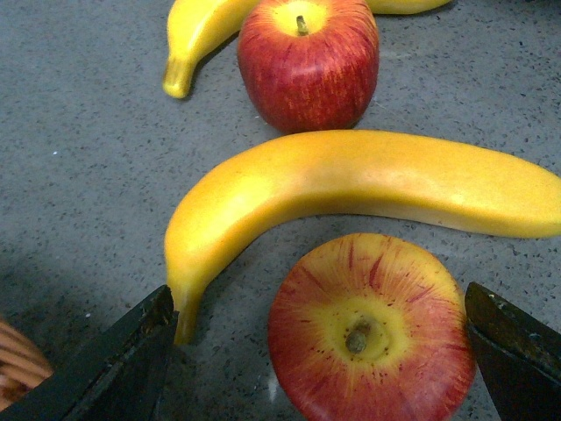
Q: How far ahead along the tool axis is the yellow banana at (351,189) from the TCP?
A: The gripper's remaining advance to be level with the yellow banana at (351,189) is 0.058 meters.
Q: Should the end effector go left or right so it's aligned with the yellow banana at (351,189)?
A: Compared with the jaws, the yellow banana at (351,189) is off to the right.
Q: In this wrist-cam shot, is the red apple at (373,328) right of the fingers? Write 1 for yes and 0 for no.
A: 1
